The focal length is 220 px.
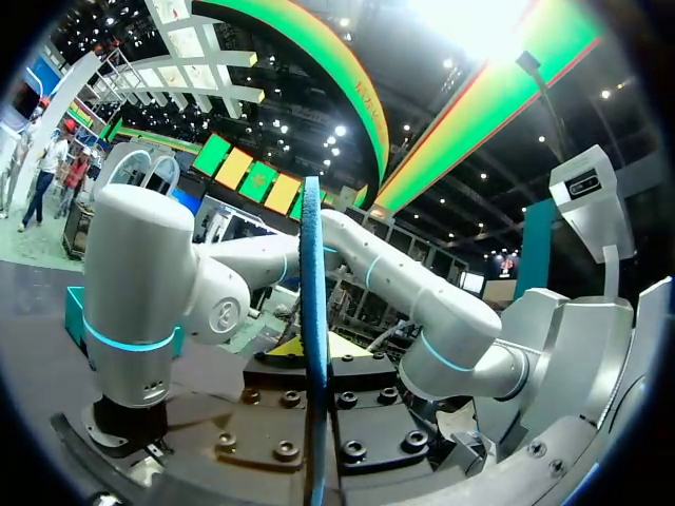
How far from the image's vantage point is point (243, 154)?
6746mm

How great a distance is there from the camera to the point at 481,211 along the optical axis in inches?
229.57

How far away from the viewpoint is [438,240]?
285.76 inches

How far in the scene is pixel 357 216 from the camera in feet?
7.852

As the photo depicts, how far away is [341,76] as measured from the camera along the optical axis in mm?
3198

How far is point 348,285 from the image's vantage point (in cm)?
236.9

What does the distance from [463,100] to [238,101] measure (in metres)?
5.932

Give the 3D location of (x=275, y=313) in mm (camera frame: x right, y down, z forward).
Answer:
(-1203, 1395, 4825)

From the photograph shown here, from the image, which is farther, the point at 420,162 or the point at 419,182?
the point at 419,182

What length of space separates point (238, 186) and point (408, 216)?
5.850m

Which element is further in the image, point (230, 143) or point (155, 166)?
point (230, 143)

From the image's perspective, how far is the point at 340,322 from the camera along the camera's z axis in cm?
233.5

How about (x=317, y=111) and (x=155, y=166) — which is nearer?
(x=155, y=166)

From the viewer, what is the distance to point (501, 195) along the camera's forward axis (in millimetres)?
4912

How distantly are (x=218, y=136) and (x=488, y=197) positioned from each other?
9.010 metres

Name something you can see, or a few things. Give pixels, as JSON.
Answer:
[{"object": "insole", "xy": [313, 349]}]

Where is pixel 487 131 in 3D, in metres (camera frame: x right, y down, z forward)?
(2.779, -2.113, 2.741)

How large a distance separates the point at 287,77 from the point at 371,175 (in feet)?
11.701
